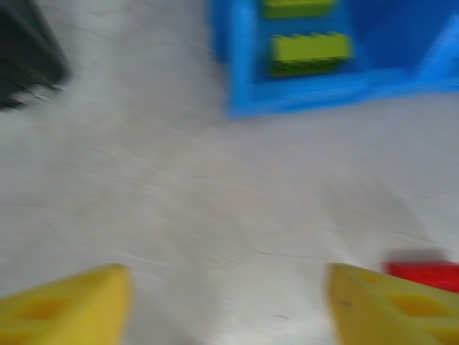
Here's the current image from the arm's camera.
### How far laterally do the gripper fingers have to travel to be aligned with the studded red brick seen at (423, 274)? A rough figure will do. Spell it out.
Right by seventeen centimetres.

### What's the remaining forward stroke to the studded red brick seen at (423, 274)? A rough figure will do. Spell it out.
Eleven centimetres.

